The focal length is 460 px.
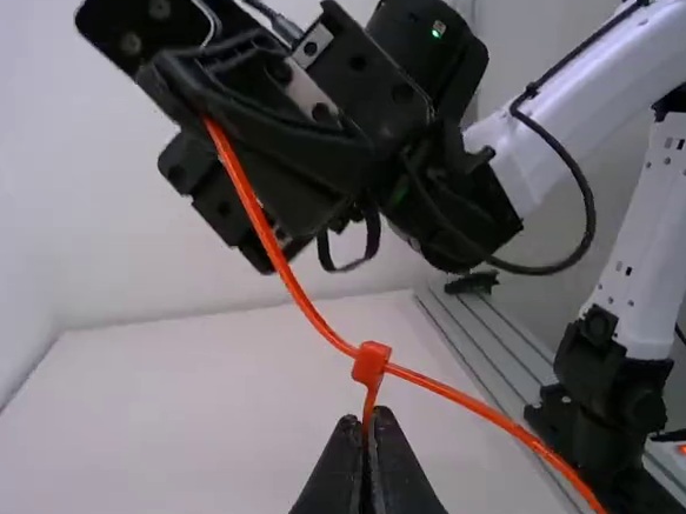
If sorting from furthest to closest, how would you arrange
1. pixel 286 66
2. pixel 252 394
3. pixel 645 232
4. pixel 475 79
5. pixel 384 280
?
pixel 384 280
pixel 252 394
pixel 645 232
pixel 475 79
pixel 286 66

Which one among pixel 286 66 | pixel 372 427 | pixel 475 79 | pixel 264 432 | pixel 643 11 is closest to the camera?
pixel 372 427

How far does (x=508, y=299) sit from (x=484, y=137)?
0.774m

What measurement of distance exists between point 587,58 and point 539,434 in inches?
15.87

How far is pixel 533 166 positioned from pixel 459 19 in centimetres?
9.8

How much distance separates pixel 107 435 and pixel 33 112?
53.8cm

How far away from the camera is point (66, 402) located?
67.9 cm

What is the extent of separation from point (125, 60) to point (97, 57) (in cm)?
69.9

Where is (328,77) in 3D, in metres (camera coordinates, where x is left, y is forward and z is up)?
(0.005, 0.184, 0.071)

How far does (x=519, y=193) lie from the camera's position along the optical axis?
283mm

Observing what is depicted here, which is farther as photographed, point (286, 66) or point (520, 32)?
point (520, 32)

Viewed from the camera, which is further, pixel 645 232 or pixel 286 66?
pixel 645 232

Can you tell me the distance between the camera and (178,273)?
90.8cm

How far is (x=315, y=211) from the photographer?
169mm

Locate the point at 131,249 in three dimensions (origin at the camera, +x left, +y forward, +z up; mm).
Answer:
(397, 878, 13)

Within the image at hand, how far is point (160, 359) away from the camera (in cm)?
77.5

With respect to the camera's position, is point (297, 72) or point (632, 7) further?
point (632, 7)

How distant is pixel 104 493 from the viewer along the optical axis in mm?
515

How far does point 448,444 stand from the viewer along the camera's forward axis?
21.80 inches

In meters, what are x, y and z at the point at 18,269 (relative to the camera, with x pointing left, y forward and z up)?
(0.556, 0.805, -0.023)

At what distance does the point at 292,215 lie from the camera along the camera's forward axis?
6.52 inches

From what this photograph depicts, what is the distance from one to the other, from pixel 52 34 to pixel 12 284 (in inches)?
16.00

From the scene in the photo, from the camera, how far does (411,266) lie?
97.8 centimetres
